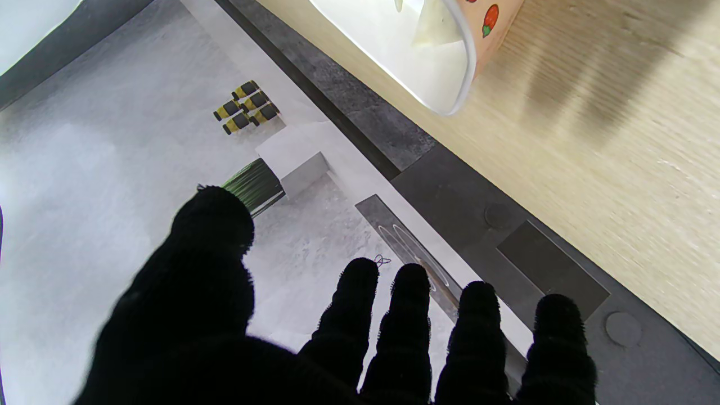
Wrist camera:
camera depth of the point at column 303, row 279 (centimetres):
44.4
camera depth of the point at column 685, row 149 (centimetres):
16.1
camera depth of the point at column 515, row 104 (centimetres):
25.1
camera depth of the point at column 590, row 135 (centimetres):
21.1
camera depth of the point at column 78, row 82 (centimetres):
67.6
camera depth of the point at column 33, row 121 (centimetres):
66.1
